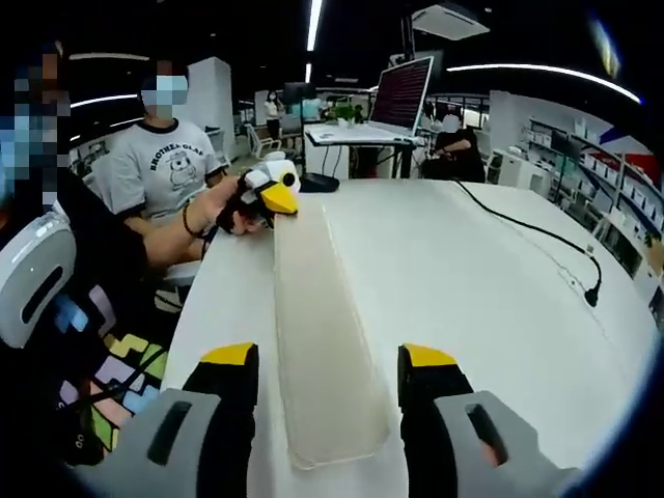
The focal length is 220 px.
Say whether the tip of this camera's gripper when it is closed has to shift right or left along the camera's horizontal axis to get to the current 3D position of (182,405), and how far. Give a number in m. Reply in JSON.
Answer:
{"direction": "left", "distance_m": 0.062}

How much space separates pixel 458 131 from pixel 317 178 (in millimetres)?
2213

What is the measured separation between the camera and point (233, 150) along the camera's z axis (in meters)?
3.94

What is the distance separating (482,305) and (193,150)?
829 millimetres

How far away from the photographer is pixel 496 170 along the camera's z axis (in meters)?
2.41

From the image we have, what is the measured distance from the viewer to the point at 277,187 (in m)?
0.24

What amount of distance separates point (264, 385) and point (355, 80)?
19.009 ft

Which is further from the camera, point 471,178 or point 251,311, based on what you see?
point 471,178

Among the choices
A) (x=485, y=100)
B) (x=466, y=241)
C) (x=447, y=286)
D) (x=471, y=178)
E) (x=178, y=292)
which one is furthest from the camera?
(x=485, y=100)

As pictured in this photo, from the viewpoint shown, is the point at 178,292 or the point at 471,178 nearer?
the point at 178,292

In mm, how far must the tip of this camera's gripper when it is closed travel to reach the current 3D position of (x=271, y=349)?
80

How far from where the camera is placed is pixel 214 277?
24.6cm

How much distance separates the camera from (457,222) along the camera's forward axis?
14.18 inches

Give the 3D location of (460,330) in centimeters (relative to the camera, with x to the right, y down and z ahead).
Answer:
(12.9, 7.9, 17.7)

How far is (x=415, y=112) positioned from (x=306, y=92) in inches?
140.77

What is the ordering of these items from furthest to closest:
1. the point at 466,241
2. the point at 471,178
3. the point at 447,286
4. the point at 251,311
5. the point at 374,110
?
the point at 471,178 > the point at 374,110 > the point at 466,241 > the point at 447,286 > the point at 251,311

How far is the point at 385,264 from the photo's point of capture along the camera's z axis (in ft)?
0.87

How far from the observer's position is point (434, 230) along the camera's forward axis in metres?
0.33

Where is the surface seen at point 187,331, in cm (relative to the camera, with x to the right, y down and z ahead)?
(-14.3, 8.3, 17.7)

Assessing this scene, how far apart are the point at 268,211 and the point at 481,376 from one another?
0.29 meters

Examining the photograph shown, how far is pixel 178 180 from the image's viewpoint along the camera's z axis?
53.6 cm

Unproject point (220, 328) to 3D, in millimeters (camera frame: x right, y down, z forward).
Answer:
(-106, 77, 185)

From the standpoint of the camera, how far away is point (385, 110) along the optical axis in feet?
1.97

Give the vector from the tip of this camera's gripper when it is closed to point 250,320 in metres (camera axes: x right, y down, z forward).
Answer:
(-0.088, 0.013, 0.068)

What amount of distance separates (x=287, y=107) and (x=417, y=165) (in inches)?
102.90

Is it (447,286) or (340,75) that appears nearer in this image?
(447,286)

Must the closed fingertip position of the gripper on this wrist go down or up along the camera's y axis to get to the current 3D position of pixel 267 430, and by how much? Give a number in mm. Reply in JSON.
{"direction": "down", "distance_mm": 72}
